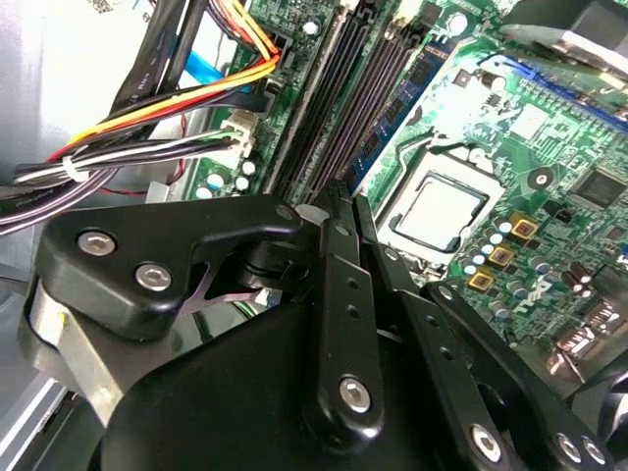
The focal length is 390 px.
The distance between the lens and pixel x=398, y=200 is 19.2 centimetres.
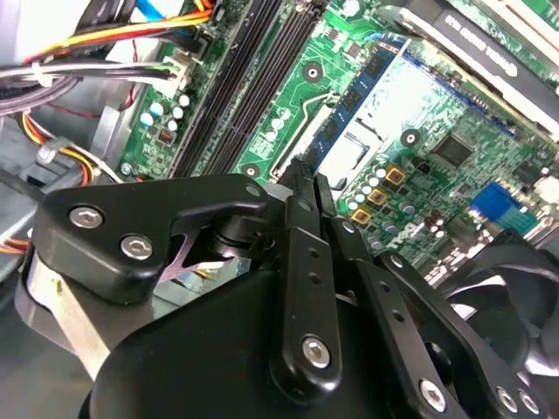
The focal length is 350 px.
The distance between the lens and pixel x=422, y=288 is 11.3 centimetres.
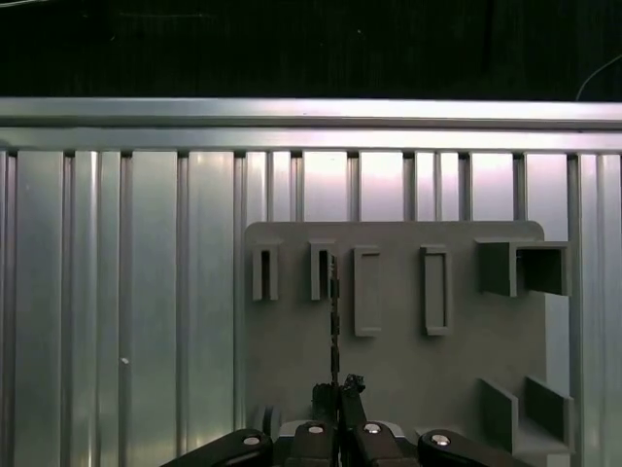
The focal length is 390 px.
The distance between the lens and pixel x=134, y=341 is 26.3 centimetres.
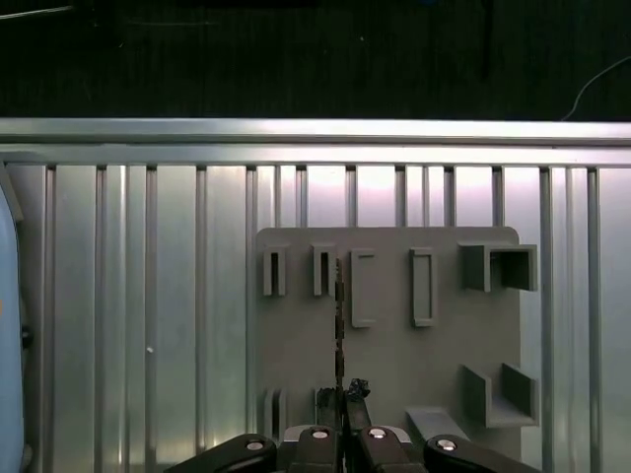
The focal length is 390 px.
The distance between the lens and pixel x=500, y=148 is 31.5 centimetres.
